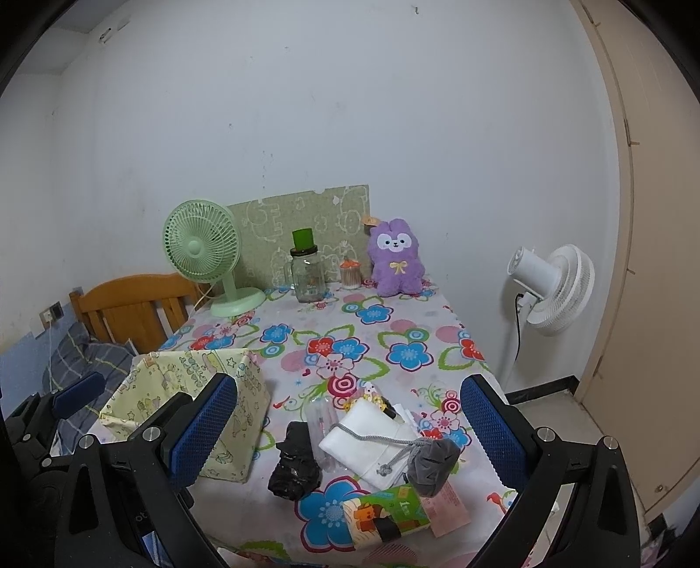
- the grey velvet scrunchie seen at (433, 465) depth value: 0.201 metres
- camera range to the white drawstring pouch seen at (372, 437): 0.244 metres
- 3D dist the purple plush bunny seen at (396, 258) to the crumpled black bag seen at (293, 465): 0.549 metres
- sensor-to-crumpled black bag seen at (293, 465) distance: 0.244 metres
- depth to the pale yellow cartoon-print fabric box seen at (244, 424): 0.277 metres
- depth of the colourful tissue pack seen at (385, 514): 0.188 metres
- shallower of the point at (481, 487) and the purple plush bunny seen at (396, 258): the point at (481, 487)
